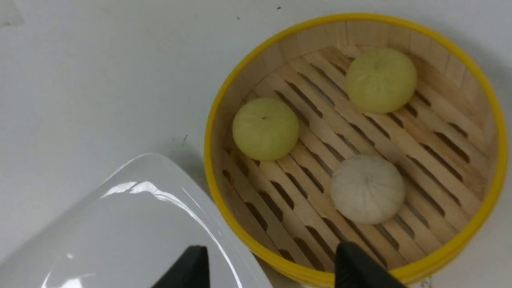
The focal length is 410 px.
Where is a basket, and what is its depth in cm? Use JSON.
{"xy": [440, 138], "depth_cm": 32.8}
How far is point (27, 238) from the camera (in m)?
0.42
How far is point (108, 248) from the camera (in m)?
0.39
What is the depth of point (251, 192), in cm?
34.8
